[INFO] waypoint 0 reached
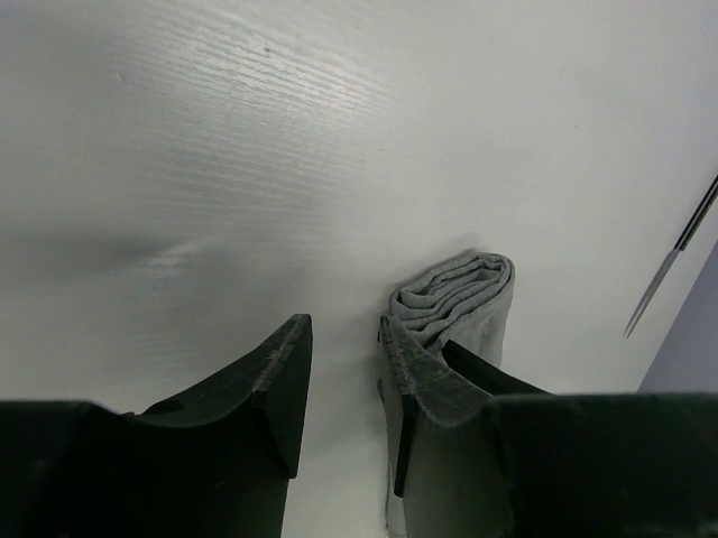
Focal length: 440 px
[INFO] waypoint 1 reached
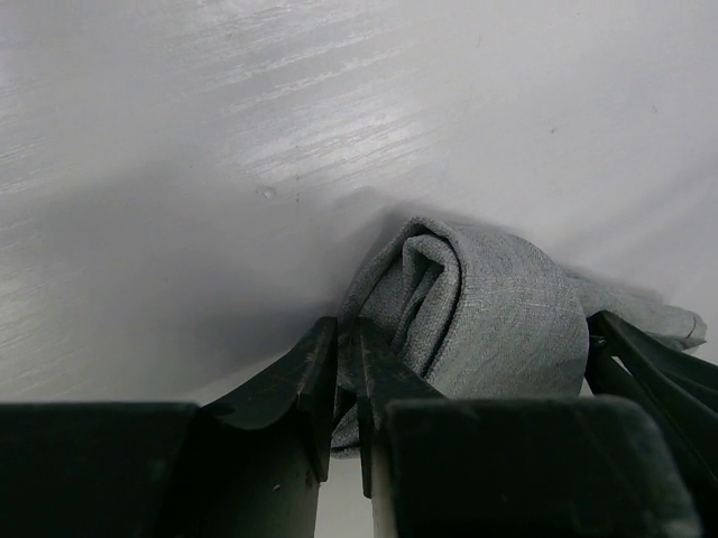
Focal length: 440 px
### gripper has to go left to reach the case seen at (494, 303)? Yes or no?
no

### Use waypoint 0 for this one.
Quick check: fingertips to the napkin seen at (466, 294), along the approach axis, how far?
roughly 6.8 centimeters

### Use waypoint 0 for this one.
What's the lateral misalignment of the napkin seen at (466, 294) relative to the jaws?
right: 6.6 centimeters

